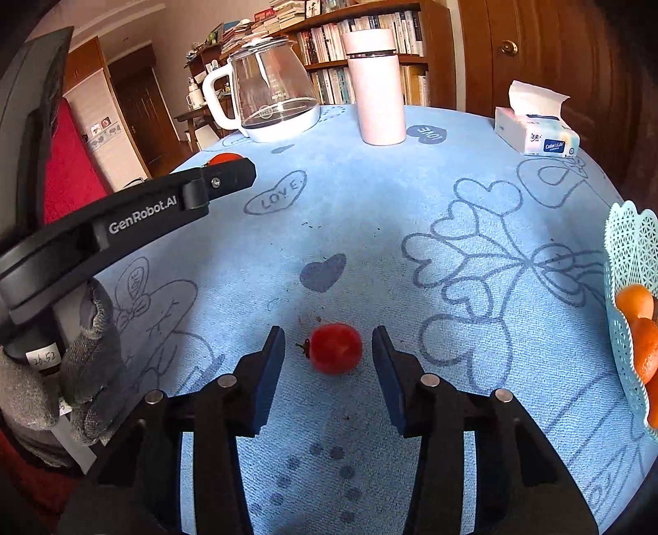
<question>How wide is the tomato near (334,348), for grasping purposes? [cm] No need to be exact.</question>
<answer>3 cm.</answer>
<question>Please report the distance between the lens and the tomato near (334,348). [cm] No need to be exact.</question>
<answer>12 cm.</answer>
